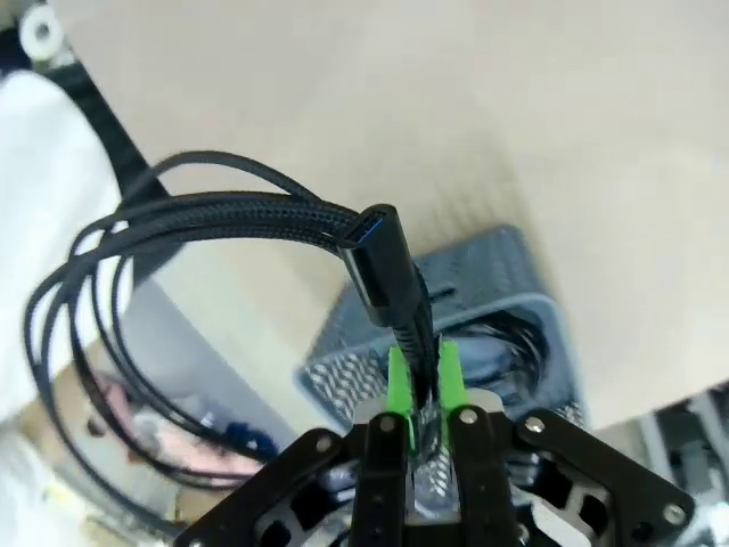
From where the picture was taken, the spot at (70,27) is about 295 millimetres away.
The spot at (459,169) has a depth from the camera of 341 millimetres.
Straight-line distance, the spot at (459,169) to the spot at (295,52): 171 millimetres.
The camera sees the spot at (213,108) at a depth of 340 millimetres.
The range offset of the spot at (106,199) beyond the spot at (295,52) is 51 millimetres.
